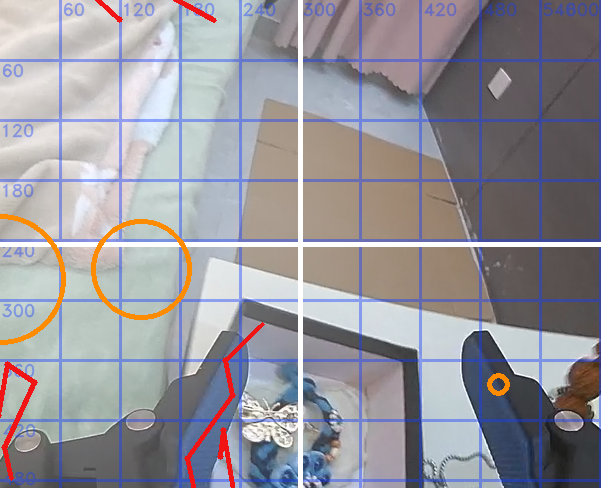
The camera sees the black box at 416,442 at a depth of 0.19 metres.
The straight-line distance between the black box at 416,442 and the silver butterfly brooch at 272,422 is 0.08 metres.
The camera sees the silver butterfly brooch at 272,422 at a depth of 0.21 metres.
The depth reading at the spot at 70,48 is 0.29 metres.
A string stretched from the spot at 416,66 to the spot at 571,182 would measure 0.90 metres.
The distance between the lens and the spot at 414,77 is 1.56 metres.
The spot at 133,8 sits 0.39 metres from the camera.
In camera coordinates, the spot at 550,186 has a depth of 0.93 metres.
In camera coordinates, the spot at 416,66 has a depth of 1.52 metres.
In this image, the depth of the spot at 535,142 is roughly 1.01 metres.
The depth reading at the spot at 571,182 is 0.86 metres.
